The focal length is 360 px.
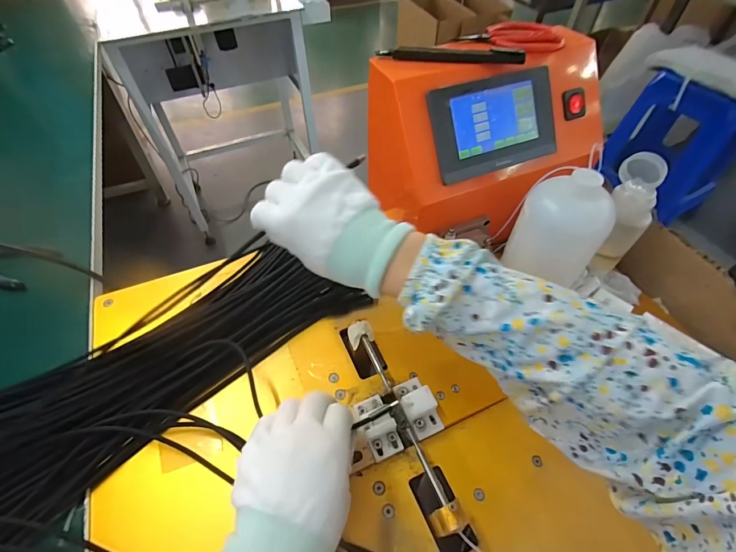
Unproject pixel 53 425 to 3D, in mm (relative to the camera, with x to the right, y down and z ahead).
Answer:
(-255, 121, 296)

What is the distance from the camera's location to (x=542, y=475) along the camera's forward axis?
0.308 metres

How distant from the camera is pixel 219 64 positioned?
122.5 cm

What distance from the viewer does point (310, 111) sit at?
1253 mm

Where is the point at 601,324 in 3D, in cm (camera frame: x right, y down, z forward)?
(14.0, 2.9, 21.8)

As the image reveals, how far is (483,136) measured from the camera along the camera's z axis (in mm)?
353

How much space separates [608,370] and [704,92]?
146.7 centimetres

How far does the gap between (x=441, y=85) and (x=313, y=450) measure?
313 millimetres

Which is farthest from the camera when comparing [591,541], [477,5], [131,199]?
[477,5]

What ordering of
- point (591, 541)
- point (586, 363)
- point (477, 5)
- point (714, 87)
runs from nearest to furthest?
1. point (586, 363)
2. point (591, 541)
3. point (714, 87)
4. point (477, 5)

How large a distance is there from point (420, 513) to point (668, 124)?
1.765 meters

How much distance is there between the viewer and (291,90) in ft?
4.995

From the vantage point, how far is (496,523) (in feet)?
0.931

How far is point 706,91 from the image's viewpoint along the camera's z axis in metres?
1.146

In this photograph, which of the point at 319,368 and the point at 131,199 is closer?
the point at 319,368

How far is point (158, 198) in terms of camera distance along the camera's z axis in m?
1.570

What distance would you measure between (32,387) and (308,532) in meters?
0.261

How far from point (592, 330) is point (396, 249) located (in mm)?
131

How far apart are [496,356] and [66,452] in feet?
1.128

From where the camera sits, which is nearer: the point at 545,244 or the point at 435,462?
the point at 435,462

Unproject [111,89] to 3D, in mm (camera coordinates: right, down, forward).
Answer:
(-870, -633, 1239)

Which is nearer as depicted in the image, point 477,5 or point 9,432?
point 9,432

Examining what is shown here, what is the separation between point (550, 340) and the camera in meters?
0.223
